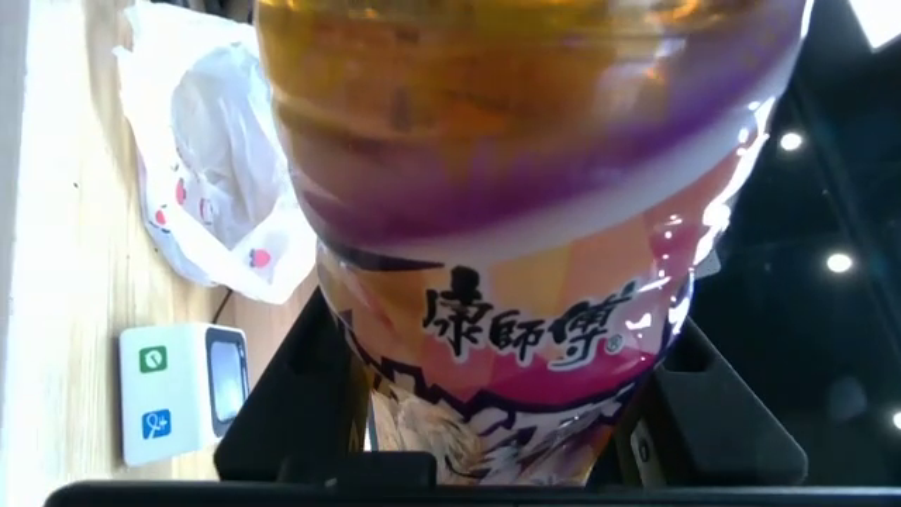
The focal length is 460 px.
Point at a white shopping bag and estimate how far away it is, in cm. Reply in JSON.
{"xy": [230, 230], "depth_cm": 66.9}
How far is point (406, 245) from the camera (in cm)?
5.9
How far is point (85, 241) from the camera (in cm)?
32.1
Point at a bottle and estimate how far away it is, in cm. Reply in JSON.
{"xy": [524, 135], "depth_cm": 5.1}
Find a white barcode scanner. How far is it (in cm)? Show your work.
Position in the image: (183, 359)
Edge pixels: (179, 324), (187, 450)
Size in pixels = √((187 − 179)² + (450 − 324)²) = 126 px
True size ≈ 9.2 cm
Depth = focal length × true size ÷ size in pixels = 460 × 9.2 ÷ 126 = 33.6 cm
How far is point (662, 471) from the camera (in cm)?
7.4
